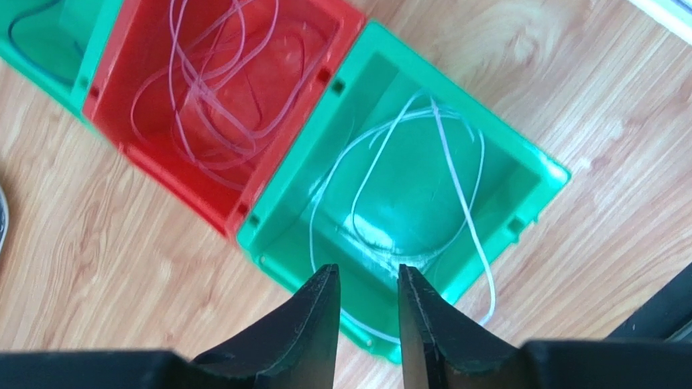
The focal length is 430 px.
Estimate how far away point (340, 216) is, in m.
0.317
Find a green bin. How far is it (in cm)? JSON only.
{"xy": [402, 227], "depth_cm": 30.8}
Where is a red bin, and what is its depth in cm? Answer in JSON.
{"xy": [167, 125], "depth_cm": 31.7}
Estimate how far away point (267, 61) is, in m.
0.298
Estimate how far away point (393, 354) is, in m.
0.283
